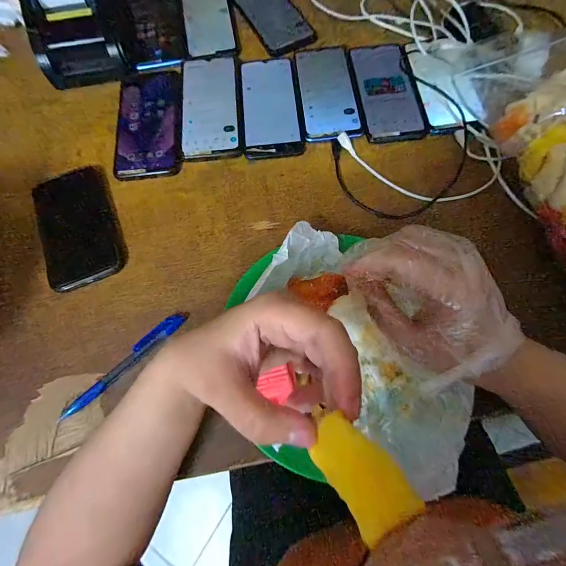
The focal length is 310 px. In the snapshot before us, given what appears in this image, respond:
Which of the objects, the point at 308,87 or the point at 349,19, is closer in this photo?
the point at 308,87

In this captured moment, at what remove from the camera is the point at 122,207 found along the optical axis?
14.14 inches

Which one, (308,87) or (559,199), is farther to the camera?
(308,87)

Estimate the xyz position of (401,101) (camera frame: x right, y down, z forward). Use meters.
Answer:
(0.152, -0.233, 0.394)

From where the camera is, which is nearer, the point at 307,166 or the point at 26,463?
the point at 26,463

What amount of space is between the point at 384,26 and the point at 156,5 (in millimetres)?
354

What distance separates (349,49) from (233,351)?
477 millimetres

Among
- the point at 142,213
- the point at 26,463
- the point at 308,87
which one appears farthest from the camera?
the point at 308,87

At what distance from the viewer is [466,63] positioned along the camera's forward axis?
1.313 ft

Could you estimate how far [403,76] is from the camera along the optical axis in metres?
0.406

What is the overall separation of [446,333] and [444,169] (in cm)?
26.5

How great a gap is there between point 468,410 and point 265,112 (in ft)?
1.295

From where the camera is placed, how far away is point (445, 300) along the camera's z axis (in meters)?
0.176

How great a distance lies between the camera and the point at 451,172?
0.365 meters

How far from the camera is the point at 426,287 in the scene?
0.178 metres

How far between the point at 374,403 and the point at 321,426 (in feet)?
0.558

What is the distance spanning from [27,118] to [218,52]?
0.275 meters

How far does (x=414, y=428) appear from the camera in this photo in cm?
25.0

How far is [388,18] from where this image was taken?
0.458 m

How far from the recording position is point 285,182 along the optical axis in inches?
14.57

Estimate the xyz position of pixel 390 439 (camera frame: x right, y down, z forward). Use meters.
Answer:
(0.087, 0.127, 0.250)

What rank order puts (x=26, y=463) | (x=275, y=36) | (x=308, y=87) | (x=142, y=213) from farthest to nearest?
(x=275, y=36) > (x=308, y=87) > (x=142, y=213) > (x=26, y=463)

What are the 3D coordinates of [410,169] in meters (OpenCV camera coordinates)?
(0.155, -0.138, 0.373)
